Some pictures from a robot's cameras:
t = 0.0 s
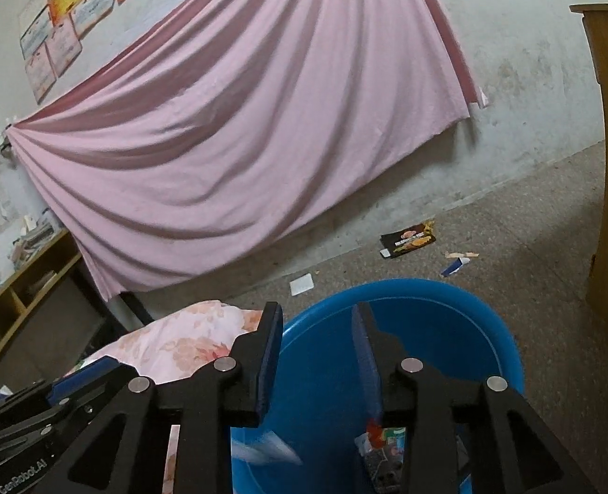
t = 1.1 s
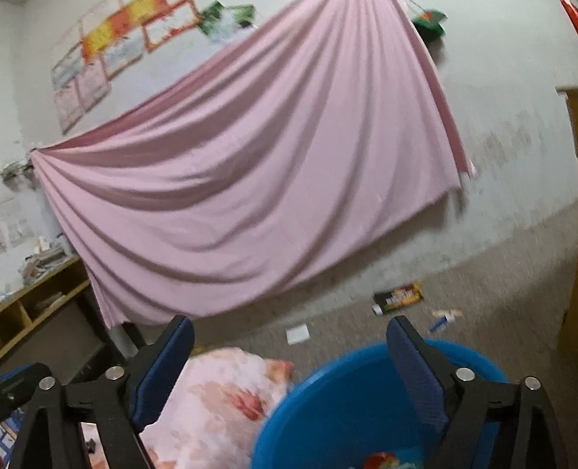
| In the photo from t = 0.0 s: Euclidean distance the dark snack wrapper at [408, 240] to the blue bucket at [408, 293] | 87.7 centimetres. |
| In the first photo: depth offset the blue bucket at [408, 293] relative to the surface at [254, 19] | -44.9 centimetres. |
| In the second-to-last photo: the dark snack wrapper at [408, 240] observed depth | 110.7 centimetres. |
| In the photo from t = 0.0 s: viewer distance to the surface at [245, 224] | 104.9 centimetres. |
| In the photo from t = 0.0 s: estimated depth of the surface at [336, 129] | 89.6 centimetres. |
